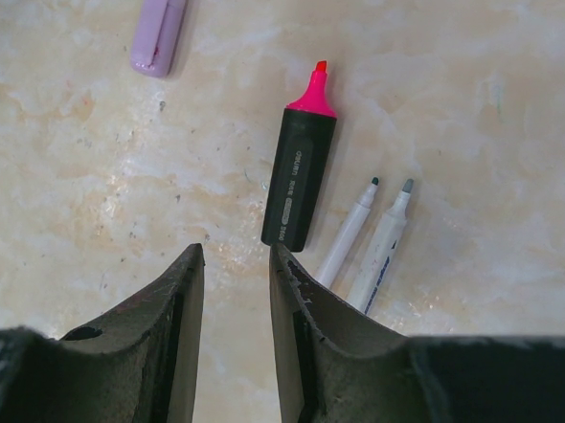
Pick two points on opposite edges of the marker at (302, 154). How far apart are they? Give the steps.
Physical span ≈ 2.6 cm
Opposite edges: (277, 149), (326, 160)
Apparent span = √((326 - 277)² + (160 - 149)²) = 50 px
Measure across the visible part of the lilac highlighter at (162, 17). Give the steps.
Physical span ≈ 2.3 cm
Opposite edges: (141, 12), (181, 22)
Apparent span = √((181 - 141)² + (22 - 12)²) = 41 px
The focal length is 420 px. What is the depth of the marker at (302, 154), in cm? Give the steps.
Depth = focal length × physical span / apparent span = 420 × 2.6 / 50 = 21.8 cm
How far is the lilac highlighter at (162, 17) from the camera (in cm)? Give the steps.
Depth = focal length × physical span / apparent span = 420 × 2.3 / 41 = 23.6 cm
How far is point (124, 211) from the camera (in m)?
0.26
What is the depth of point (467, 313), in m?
0.21
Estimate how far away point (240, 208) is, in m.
0.24
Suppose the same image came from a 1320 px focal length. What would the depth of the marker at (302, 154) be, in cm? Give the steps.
Depth = focal length × physical span / apparent span = 1320 × 2.6 / 50 = 68.6 cm
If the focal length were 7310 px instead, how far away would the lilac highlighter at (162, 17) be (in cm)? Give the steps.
Depth = focal length × physical span / apparent span = 7310 × 2.3 / 41 = 410.1 cm
